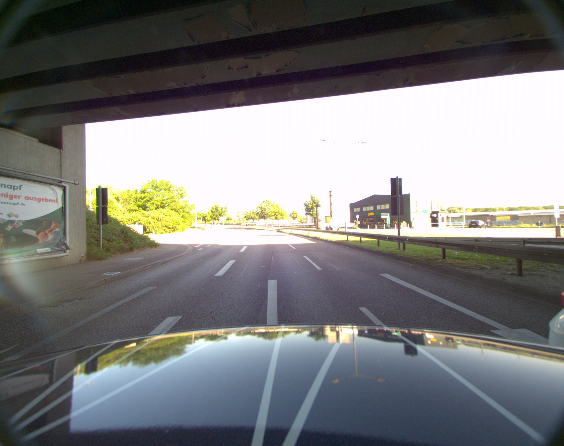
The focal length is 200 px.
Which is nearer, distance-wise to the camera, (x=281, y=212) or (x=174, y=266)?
(x=174, y=266)

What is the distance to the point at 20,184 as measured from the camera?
6.31 meters

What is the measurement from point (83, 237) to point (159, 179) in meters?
52.8

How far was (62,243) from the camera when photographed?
737 centimetres

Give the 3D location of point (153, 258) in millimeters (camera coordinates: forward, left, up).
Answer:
(10156, 6660, -1722)

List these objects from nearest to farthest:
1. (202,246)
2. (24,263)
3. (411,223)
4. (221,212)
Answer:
(24,263), (202,246), (411,223), (221,212)

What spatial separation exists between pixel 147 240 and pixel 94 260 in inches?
308

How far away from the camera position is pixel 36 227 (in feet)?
21.9

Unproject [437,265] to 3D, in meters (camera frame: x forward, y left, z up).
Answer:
(6.51, -5.06, -1.31)

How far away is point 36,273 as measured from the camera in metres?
6.75

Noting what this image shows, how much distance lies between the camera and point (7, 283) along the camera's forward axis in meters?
5.77

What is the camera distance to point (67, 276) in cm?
655

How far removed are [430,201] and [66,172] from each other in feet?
179

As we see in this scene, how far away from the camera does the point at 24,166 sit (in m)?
6.51

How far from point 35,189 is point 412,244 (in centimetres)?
1354

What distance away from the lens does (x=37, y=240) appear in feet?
22.1

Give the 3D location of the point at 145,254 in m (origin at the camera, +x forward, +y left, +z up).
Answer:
(11.70, 8.16, -1.70)

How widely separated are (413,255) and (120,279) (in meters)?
11.3

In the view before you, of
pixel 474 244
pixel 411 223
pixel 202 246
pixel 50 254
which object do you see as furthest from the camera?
pixel 411 223

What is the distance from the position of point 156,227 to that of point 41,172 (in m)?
40.4

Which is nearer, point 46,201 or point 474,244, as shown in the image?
point 46,201

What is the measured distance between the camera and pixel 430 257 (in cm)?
796
